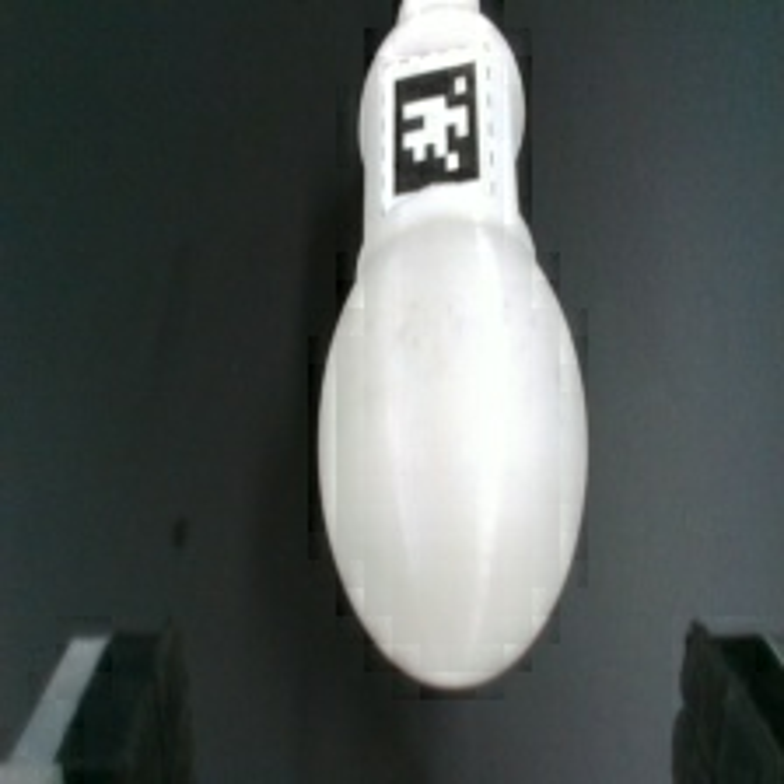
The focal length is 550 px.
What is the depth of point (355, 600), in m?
0.114
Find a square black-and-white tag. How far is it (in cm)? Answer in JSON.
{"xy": [439, 131], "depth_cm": 13.0}
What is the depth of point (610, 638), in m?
0.151
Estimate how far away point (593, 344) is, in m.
0.166
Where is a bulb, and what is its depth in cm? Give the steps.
Position in the image: (449, 421)
Endpoints: (330, 344), (572, 344)
Size in the image = 572 - 330 = 242 px
Physical size: about 5.1 cm
Depth = focal length * physical size / size in the image = 550 * 5.1 / 242 = 11.6 cm
